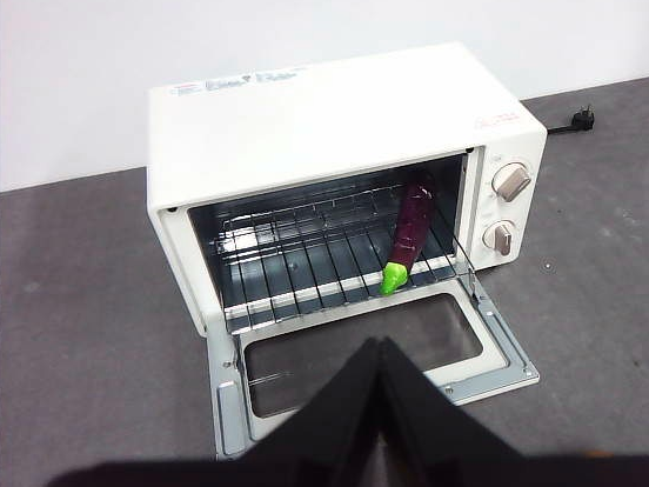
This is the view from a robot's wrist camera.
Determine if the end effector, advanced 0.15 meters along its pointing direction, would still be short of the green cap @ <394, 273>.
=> yep
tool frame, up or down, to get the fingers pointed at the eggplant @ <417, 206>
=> For pointing at the eggplant @ <417, 206>, the required vertical shift in the gripper's own frame is down.
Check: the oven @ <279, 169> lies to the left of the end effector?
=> yep
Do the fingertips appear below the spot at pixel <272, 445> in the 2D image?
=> Nope.
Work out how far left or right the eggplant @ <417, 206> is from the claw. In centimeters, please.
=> Something like 3.9 centimeters right.
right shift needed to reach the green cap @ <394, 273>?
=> yep
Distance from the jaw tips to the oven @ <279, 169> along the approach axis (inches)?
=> 13.4 inches forward.
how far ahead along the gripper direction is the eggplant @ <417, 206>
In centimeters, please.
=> 41.7 centimeters in the pointing direction.
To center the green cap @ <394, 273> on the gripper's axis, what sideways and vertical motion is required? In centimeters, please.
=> Move the gripper 1.4 centimeters right and 13.0 centimeters down.
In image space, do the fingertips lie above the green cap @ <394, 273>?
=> Nope.
